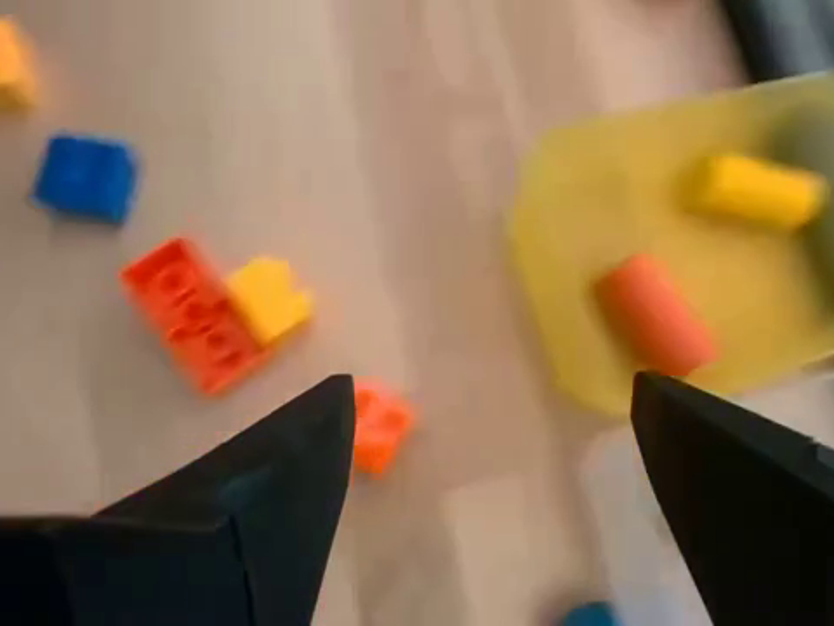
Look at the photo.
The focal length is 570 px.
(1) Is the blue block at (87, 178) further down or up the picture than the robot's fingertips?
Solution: Up.
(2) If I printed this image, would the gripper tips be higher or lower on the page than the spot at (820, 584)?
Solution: Higher.
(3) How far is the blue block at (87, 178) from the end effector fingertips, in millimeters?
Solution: 220 millimeters.
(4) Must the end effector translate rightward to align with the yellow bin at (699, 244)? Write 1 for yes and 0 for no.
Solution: 1
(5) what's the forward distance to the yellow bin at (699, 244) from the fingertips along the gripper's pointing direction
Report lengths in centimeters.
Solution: 21 centimeters.
